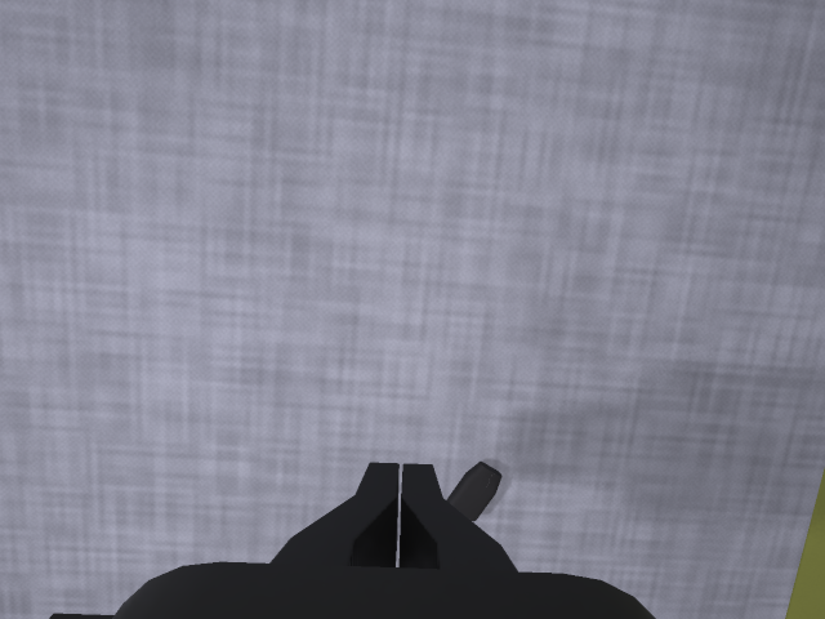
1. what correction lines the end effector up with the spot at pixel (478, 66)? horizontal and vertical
right by 2.2 cm / up by 11.5 cm
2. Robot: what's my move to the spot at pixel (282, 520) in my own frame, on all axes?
left by 4.1 cm / down by 2.7 cm / forward by 3.3 cm
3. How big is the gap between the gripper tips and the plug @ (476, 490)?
4.2 cm
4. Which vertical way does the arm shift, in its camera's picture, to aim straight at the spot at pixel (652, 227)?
up
